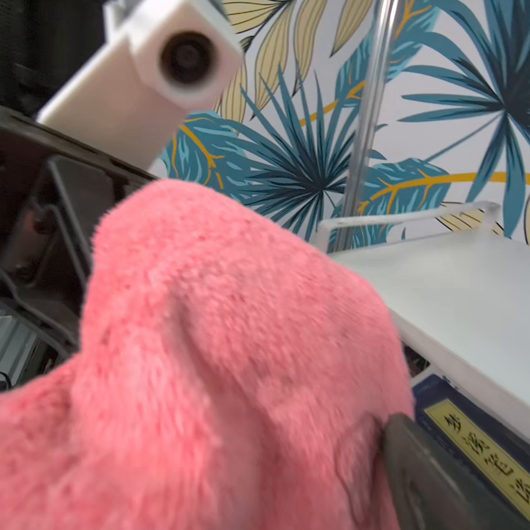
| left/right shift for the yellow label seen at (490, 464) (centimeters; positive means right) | 18.3 |
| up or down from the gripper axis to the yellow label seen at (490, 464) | down |
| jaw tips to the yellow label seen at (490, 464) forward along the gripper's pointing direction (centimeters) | 8.7 |
